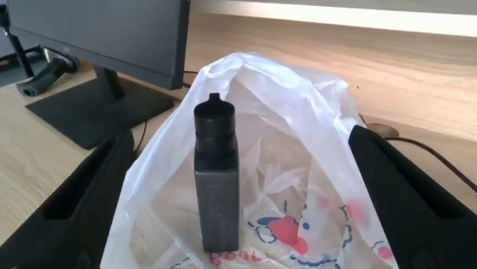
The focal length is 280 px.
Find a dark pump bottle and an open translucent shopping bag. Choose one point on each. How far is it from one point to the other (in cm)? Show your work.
Dark pump bottle: pixel (216, 181), depth ≈ 20.6 cm
Open translucent shopping bag: pixel (293, 121), depth ≈ 28.4 cm
Offset in the image plane ≈ 9.1 cm
Depth offset = 28.4 − 20.6 = 7.8 cm
Distance = √(offset in the image plane² + depth offset²) = √(9.1² + 7.8²) = 12.0 cm
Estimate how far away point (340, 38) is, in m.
0.411
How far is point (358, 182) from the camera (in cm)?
25.6
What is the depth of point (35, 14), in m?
0.467
